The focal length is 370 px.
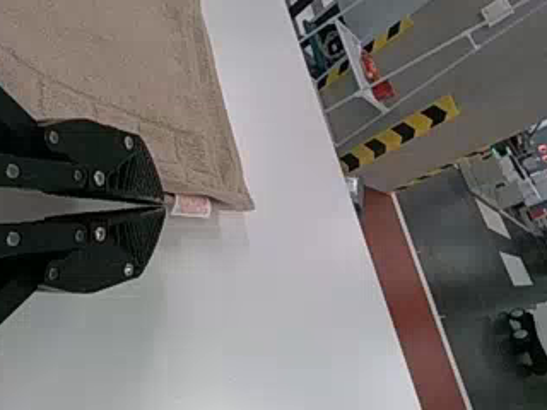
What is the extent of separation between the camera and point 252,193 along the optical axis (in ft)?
1.09

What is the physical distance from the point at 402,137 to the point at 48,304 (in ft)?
7.15

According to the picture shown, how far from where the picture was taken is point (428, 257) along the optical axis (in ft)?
10.32

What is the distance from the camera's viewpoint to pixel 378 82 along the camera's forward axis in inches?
72.83

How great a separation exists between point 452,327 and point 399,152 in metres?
1.57

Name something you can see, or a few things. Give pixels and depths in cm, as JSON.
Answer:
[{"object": "towel", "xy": [127, 77], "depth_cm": 25.2}, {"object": "small tag", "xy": [190, 205], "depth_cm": 24.0}]

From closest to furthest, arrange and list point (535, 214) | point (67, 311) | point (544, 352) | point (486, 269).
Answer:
point (67, 311), point (544, 352), point (486, 269), point (535, 214)

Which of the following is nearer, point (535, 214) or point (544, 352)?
point (544, 352)

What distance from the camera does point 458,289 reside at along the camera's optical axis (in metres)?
3.42

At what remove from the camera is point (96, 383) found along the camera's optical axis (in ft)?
0.59

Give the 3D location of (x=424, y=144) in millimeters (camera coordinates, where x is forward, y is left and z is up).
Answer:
(2268, -944, 378)

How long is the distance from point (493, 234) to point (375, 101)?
4999mm

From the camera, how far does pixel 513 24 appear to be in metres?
1.76

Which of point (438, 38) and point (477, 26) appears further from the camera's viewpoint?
point (438, 38)

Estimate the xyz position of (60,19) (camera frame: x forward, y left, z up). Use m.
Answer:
(0.230, 0.130, 0.114)

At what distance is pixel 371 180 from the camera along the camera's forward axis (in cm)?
260.3

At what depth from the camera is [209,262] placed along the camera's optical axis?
265 mm

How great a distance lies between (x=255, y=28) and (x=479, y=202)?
6653mm
